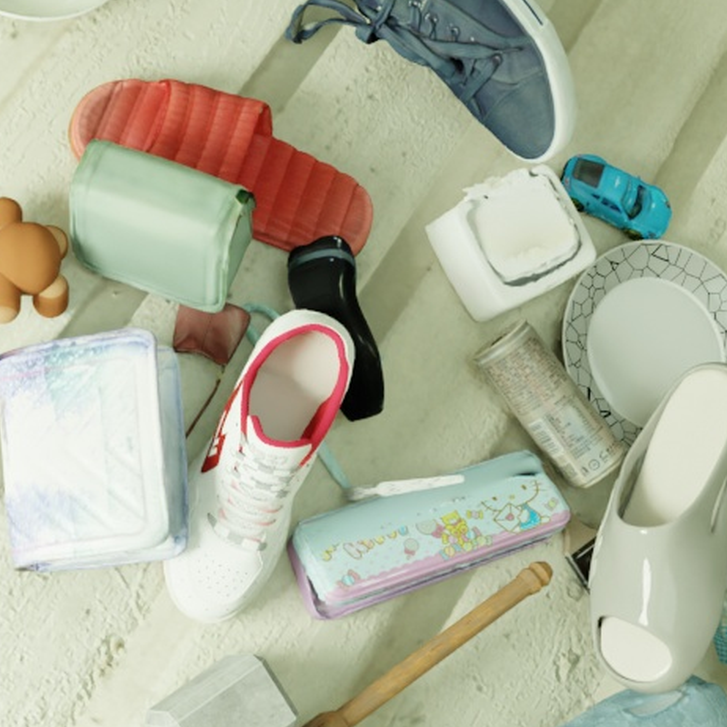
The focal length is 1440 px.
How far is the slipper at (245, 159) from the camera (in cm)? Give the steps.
Edges: (88, 92), (372, 226)
Real size across the line of sight ≈ 23.7 cm
Size in the image = √((372 − 88)² + (226 − 92)²) = 314 px
Depth = focal length × real size ÷ size in the image = 1440 × 23.7 ÷ 314 = 108.7 cm
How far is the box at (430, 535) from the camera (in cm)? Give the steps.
Edges: (296, 580), (555, 483)
Real size across the line of sight ≈ 20.8 cm
Size in the image = √((555 − 296)² + (580 − 483)²) = 277 px
Depth = focal length × real size ÷ size in the image = 1440 × 20.8 ÷ 277 = 108.1 cm
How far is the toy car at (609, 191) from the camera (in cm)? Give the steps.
Edges: (562, 170), (668, 225)
Real size across the line of sight ≈ 10.0 cm
Size in the image = √((668 − 562)² + (225 − 170)²) = 119 px
Depth = focal length × real size ÷ size in the image = 1440 × 10.0 ÷ 119 = 121.0 cm
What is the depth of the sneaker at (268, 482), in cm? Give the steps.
Edges: (318, 312), (193, 620)
Real size across the line of sight ≈ 23.3 cm
Size in the image = √((318 − 193)² + (620 − 312)²) = 332 px
Depth = focal length × real size ÷ size in the image = 1440 × 23.3 ÷ 332 = 101.1 cm
